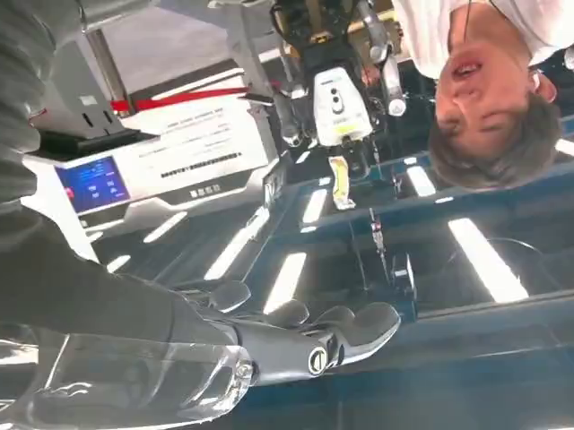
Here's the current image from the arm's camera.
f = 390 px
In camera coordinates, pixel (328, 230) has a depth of 5.09 meters.
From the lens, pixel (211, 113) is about 7.52 meters away.
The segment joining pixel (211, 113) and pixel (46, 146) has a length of 6.54 meters.
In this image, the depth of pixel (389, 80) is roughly 2.07 meters.
